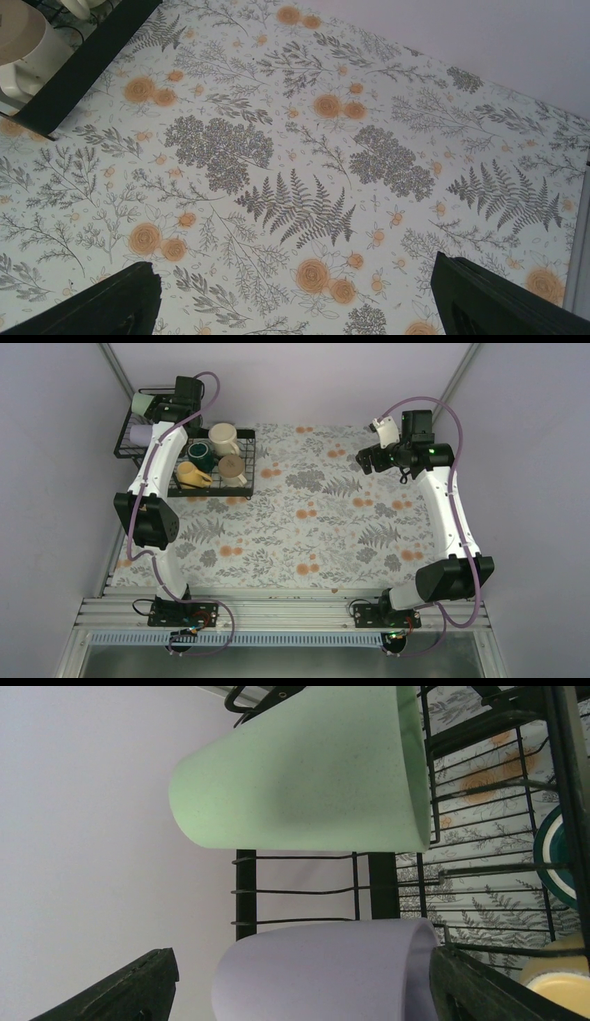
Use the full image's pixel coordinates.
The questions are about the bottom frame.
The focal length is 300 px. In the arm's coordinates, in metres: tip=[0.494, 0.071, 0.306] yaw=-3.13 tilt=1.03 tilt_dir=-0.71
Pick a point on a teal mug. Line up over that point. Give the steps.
Teal mug: pixel (555, 854)
Going straight down, the gripper lands at: (368, 951)
Error right in the image ≈ 0.030 m
Error up in the image ≈ 0.049 m
Image right, in the arm's axes = (cos(yaw), sin(yaw)) = (cos(-3.13), sin(-3.13)) = (-1.000, -0.012)
Image up, in the arm's axes = (-sin(yaw), cos(yaw)) = (0.012, -1.000)
Move = error right · image right + error up · image up = 0.030 · (-1.000, -0.012) + 0.049 · (0.012, -1.000) = (-0.029, -0.049) m
Target = tip + move = (0.494, 0.071) + (-0.029, -0.049) = (0.465, 0.022) m
Distance to move = √((-0.029)² + (-0.049)²) = 0.057 m
Lined up to begin with (within 0.02 m)? 0.057 ≥ 0.02, so no
